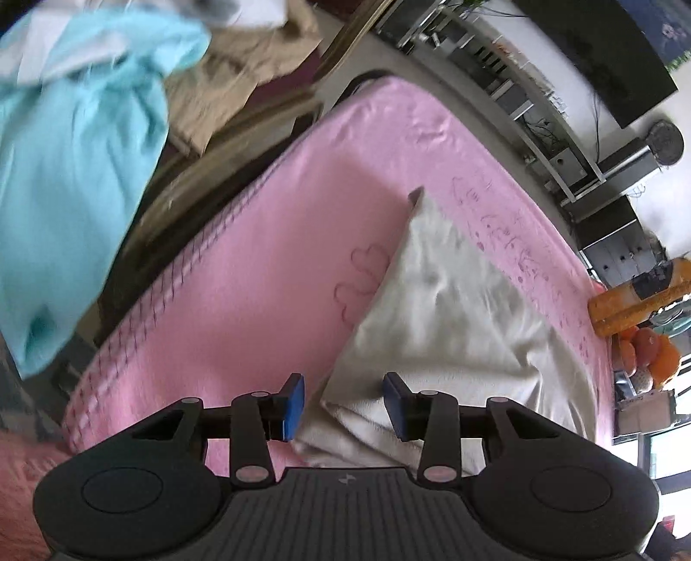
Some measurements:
From where the picture was taken, the cream garment seen at column 449, row 302 is about 24 centimetres away.
Between the point at column 546, row 156 and the pink blanket seen at column 268, row 241, the more distant from the lens is the point at column 546, row 156.
The point at column 420, row 170 appears at a camera distance of 34 centimetres.
distance from the cream garment seen at column 449, row 302 to the point at column 337, row 302 is roughly 9 centimetres
The z-distance from the camera to the point at column 146, row 142 is 13 centimetres.
Looking through the camera, the point at column 169, row 392 is about 14 centimetres away.
In camera coordinates, the point at column 337, row 302 has a depth of 21 centimetres.
